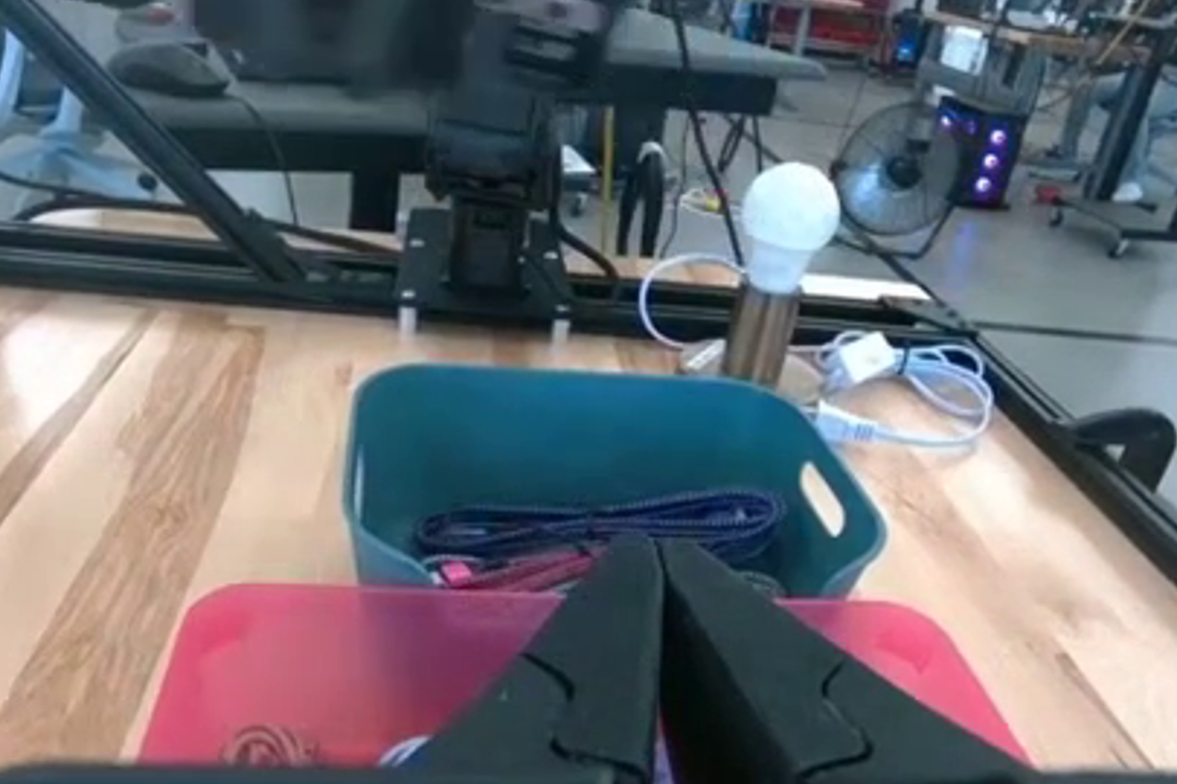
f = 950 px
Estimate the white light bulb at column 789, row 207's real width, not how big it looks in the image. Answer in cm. 5.2 centimetres
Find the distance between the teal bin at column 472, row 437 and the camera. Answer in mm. 430 millimetres
